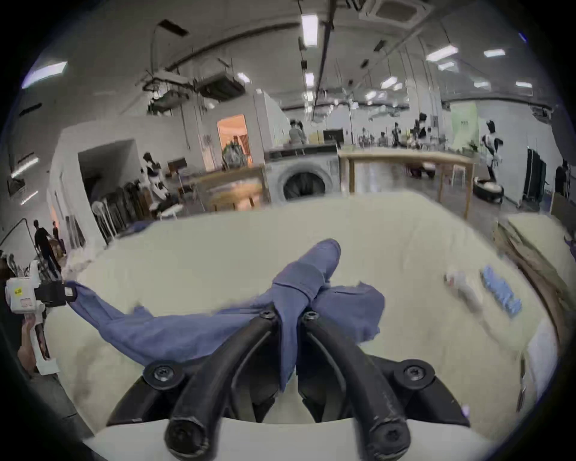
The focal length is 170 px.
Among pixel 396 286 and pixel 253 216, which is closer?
pixel 396 286

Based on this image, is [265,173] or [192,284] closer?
[192,284]

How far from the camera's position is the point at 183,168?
4769 millimetres

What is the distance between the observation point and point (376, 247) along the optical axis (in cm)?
43.9

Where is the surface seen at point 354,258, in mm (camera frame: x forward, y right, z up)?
(420, 174, -72)

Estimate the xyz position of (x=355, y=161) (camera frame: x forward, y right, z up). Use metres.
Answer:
(1.232, 0.547, 0.560)

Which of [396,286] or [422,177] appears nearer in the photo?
[396,286]

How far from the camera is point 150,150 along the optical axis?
3.684 metres

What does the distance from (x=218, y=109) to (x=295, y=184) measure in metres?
6.124

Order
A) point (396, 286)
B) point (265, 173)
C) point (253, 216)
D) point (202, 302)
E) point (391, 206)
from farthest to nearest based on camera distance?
point (265, 173)
point (253, 216)
point (391, 206)
point (202, 302)
point (396, 286)

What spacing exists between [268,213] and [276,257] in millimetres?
361

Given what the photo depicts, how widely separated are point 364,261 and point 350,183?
112.5cm

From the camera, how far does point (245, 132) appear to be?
5490 mm

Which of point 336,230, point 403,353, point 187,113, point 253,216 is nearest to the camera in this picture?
point 403,353

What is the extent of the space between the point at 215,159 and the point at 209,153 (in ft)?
1.304

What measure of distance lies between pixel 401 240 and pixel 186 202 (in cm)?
506.1

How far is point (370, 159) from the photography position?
3.914 feet

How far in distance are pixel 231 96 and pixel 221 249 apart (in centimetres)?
653.2

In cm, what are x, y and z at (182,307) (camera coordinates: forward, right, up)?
(34.6, -26.2, -19.1)

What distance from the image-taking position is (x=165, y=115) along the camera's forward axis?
3978 millimetres

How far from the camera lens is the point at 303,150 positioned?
1213 mm

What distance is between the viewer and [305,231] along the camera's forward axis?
588mm

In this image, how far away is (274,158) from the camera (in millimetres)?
1265
